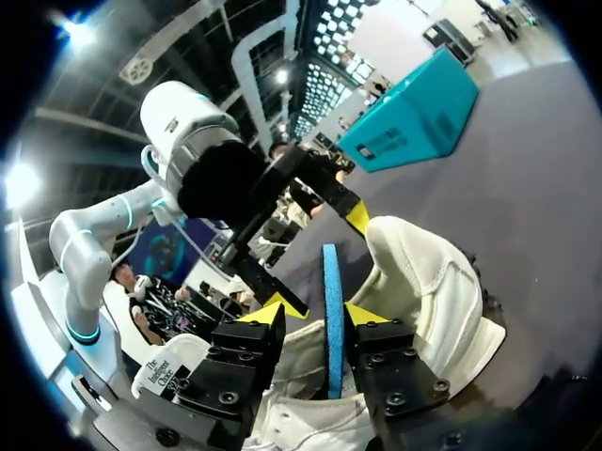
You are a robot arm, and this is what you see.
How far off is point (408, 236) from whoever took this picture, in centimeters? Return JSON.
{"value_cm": 8.6}
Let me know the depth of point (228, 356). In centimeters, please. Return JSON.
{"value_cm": 6.8}
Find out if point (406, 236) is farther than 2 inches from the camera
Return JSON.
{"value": true}
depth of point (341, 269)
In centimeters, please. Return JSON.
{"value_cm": 35.8}
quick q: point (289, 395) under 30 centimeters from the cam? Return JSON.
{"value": true}
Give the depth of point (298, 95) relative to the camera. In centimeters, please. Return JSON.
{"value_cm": 616.0}
